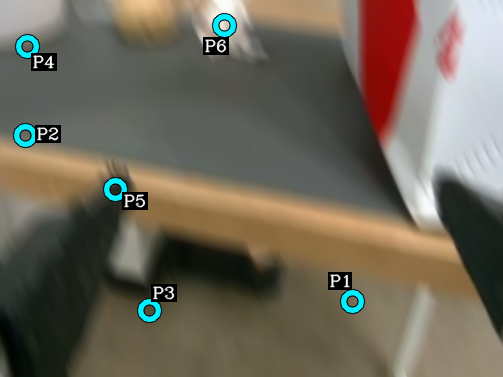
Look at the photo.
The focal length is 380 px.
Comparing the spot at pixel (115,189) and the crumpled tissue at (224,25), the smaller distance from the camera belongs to the spot at pixel (115,189).
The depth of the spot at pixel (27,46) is 425 millimetres.
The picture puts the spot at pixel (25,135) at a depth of 295 millimetres.
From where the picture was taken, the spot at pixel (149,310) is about 1222 millimetres away.
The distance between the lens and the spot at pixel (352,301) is 1307 millimetres.
